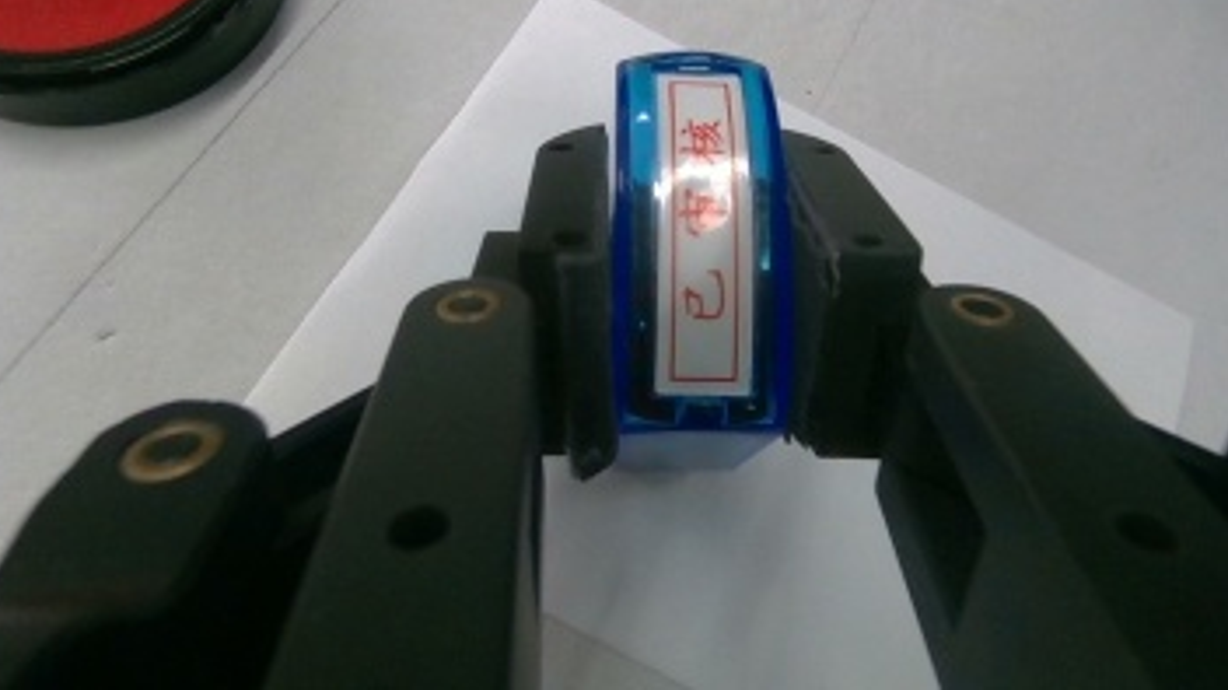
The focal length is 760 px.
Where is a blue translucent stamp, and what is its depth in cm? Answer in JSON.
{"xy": [701, 229], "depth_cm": 9.8}
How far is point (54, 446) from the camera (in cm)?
11.3
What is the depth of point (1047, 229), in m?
0.154
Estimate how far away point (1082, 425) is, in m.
0.063
